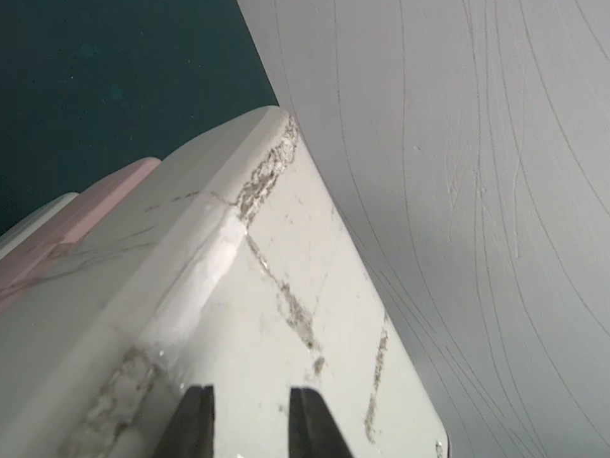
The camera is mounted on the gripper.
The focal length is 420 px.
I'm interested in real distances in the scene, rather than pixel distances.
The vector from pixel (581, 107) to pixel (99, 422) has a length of 61.9 cm.
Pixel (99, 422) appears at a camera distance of 7.7 cm.
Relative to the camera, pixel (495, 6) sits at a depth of 53.8 cm.
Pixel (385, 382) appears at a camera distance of 20.8 cm.
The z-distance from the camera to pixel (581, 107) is 54.5 cm.
